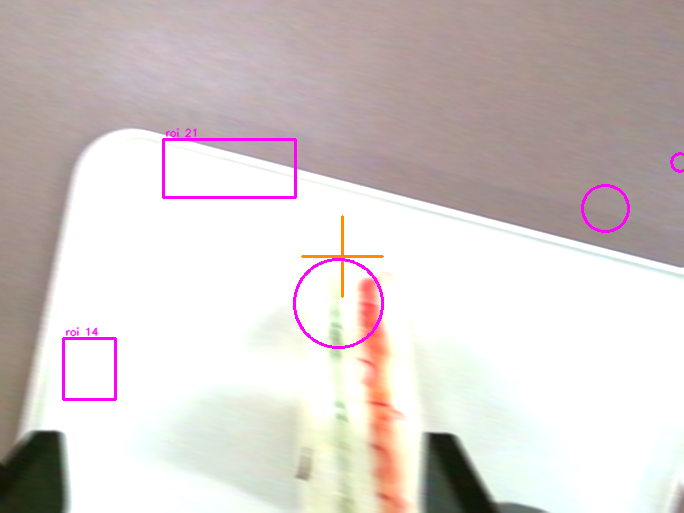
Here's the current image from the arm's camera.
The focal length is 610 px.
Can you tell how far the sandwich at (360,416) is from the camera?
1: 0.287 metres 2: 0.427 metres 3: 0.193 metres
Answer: 1
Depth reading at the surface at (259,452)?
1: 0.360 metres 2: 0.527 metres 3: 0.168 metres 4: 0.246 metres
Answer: 1
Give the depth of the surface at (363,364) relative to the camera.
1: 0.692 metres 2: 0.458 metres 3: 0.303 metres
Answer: 3
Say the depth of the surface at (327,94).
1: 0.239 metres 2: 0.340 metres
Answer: 2
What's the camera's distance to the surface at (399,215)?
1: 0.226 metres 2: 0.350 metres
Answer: 2
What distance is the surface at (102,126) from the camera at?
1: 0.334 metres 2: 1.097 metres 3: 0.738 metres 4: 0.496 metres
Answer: 1
